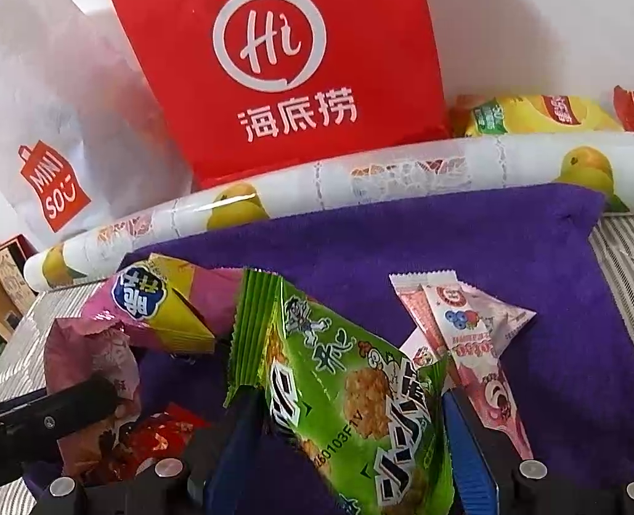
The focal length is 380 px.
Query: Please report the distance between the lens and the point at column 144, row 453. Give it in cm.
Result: Roughly 14.9 cm.
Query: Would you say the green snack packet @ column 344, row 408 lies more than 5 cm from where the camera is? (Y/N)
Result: Y.
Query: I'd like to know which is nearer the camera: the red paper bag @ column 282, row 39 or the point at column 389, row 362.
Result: The point at column 389, row 362 is nearer.
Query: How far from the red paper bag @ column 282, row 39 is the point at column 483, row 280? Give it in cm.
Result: Around 21.0 cm.
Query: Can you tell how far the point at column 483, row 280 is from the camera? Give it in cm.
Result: The depth is 20.6 cm.
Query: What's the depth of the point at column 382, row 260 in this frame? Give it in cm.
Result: Close to 24.4 cm.
